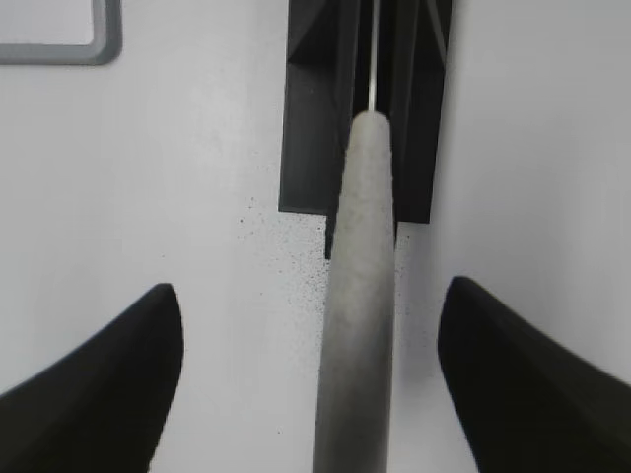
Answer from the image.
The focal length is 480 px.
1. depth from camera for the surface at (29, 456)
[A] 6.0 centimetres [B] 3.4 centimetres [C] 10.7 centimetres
A
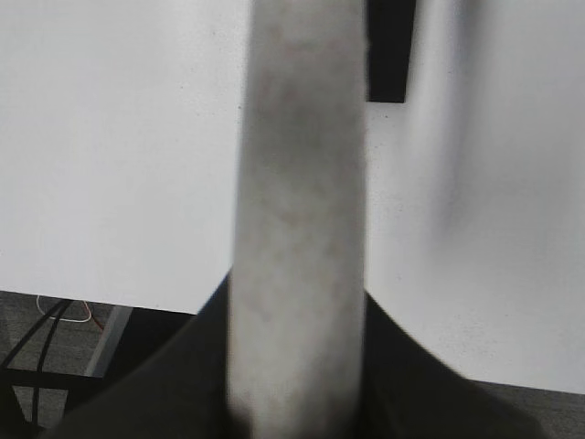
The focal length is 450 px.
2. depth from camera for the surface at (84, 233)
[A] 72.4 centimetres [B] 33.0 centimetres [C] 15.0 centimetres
B
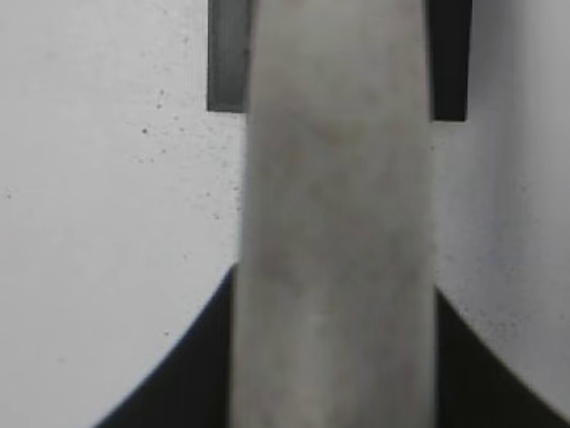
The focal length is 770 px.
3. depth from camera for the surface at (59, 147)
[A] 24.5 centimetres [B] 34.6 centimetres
A
